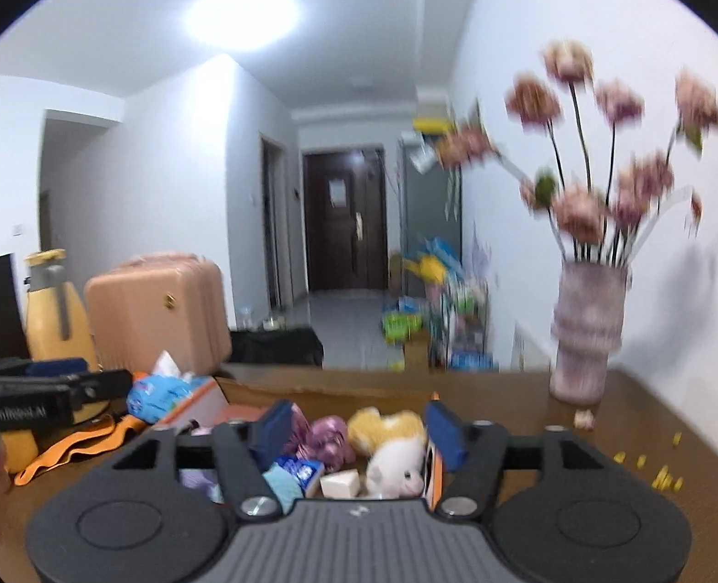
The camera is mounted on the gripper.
From the lens, the spot at pixel (209,150) is about 8.6 ft away.
Measured from the camera, the closer of the spot at pixel (230,129) and the spot at pixel (273,280) is the spot at pixel (230,129).
In terms of distance to the camera, between the spot at pixel (176,110) and the spot at pixel (306,486) the larger belongs to the spot at pixel (176,110).
From where the picture was taken, the spot at pixel (353,439) is about 1.3 ft away.
The spot at pixel (521,350) appears at a camera distance of 4.5 ft.
The estimated distance from the spot at pixel (230,129) to the spot at pixel (521,350) is 9.4 ft.
